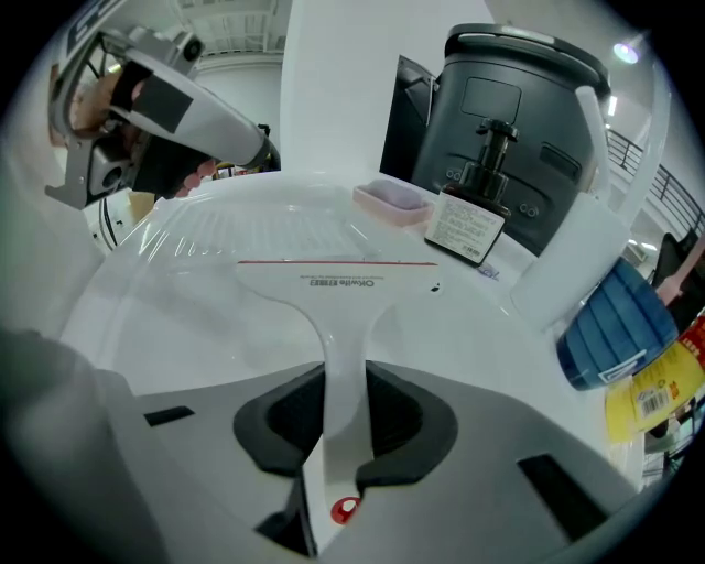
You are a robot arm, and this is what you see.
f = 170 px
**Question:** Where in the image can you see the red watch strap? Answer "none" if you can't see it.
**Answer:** none

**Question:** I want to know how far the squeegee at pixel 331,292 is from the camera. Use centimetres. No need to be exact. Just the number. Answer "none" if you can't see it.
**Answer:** 10

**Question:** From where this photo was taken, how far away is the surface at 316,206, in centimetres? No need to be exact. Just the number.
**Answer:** 32

